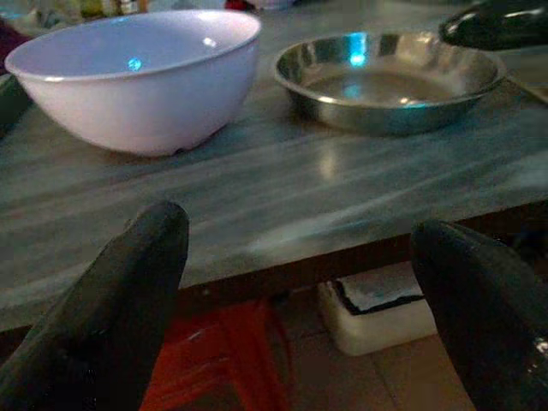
I'd like to know the distance between the spot at pixel x=212, y=177 and the spot at pixel x=19, y=283. Measure in inches. Answer: 3.9
How far does the spot at pixel x=360, y=260 lie from the point of view of this shot, in inches? Answer: 6.9
Where along the depth axis is the spot at pixel x=366, y=152, counting from the camera, in inches? Answer: 7.8
Compute the depth of the spot at pixel x=52, y=228 in camera coordinates. Measure in inches. Answer: 6.8
